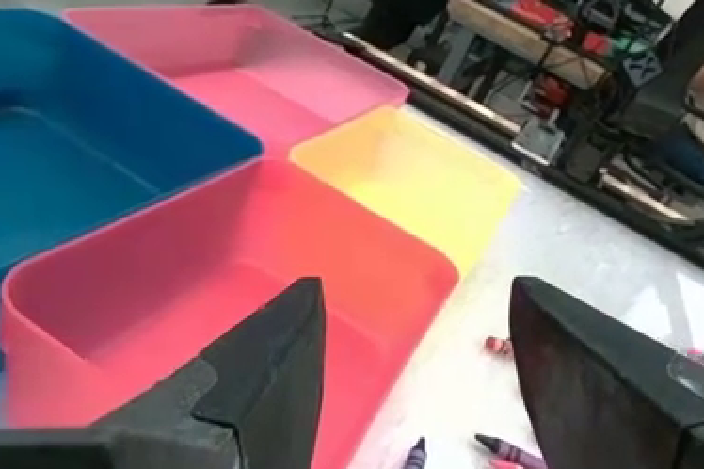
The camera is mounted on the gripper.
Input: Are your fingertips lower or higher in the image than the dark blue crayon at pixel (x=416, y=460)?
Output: higher
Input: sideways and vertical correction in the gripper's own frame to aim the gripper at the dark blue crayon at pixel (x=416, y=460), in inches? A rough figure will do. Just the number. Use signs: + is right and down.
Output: 1, 6
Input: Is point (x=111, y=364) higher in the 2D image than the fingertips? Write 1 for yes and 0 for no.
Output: 0
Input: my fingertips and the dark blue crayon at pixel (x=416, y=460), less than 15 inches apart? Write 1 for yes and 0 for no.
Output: 1
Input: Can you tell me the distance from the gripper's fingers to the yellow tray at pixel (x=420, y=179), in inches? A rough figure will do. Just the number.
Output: 17
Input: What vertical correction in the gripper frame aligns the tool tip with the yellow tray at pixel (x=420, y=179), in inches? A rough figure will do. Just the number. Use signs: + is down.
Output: 4
